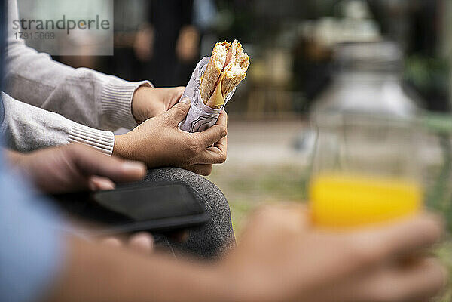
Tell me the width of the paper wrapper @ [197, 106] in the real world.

about 5.1 cm

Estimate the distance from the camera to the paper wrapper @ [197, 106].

about 93.9 cm

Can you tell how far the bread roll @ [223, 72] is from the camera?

about 91.1 cm

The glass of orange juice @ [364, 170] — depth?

about 63.1 cm

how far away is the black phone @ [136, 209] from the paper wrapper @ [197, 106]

about 25.8 cm

